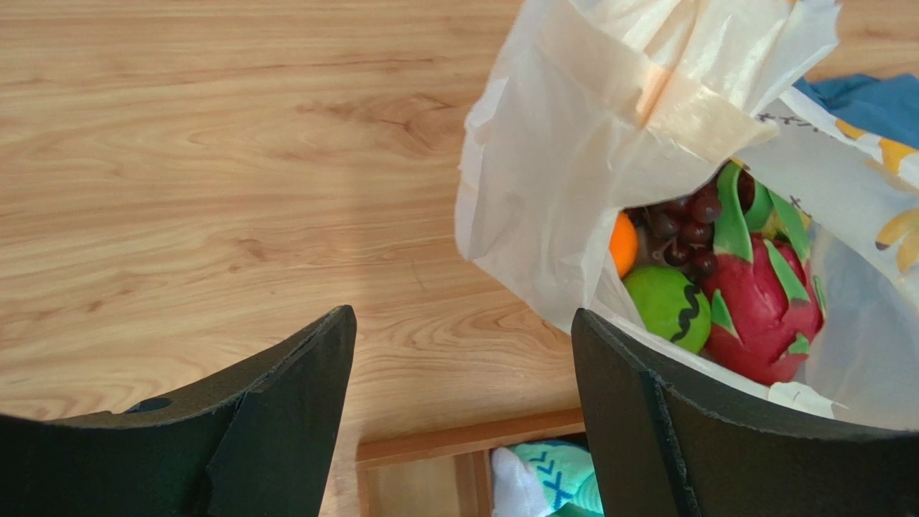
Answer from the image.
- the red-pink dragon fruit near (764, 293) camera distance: 328mm
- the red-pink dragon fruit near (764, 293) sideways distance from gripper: right 212mm
